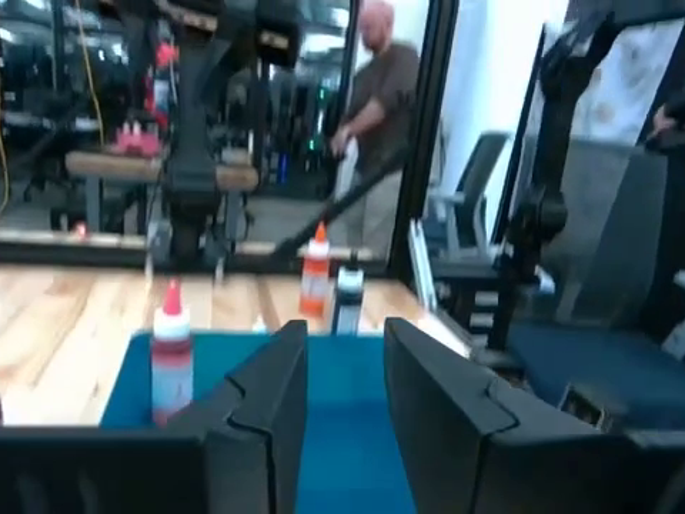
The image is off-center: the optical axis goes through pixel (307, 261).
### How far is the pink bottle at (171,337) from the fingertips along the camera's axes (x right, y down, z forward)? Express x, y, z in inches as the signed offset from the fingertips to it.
[-4.5, 1.6, 9.7]

